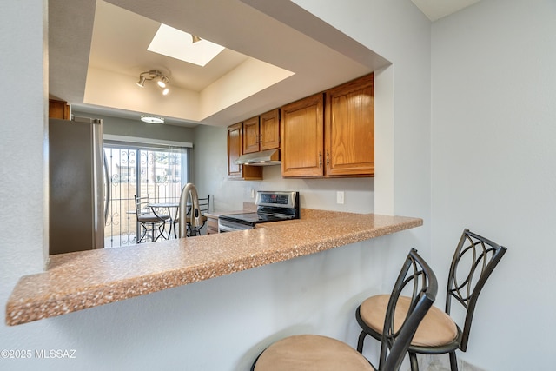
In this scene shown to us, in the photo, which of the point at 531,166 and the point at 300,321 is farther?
the point at 531,166

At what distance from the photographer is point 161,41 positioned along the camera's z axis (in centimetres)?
232

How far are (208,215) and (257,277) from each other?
263 centimetres

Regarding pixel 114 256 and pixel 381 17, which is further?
pixel 381 17

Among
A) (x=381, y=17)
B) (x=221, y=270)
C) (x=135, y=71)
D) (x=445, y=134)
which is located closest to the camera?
(x=221, y=270)

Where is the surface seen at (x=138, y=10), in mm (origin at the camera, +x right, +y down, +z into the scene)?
(-689, -863, 1219)

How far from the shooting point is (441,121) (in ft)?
6.15

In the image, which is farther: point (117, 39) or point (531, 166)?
point (117, 39)

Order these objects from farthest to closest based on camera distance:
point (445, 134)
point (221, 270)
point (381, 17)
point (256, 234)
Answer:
point (445, 134)
point (381, 17)
point (256, 234)
point (221, 270)

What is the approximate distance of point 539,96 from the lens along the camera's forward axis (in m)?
1.47

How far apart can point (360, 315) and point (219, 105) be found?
8.12ft

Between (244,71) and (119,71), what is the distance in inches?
54.2

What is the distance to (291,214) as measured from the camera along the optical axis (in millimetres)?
2805

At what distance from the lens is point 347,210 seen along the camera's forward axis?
7.69ft

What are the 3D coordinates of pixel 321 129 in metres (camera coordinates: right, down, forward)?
(0.39, -0.51, 2.24)

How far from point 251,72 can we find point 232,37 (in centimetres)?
89

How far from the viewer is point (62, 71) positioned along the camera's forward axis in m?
1.65

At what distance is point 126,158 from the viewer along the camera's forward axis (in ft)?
14.8

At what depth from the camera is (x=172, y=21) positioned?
4.32 feet

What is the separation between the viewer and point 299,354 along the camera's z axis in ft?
3.01

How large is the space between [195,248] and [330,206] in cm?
188

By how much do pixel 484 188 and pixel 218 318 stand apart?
6.11 feet

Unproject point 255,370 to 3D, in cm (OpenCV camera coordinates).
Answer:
(-8, 63, 85)
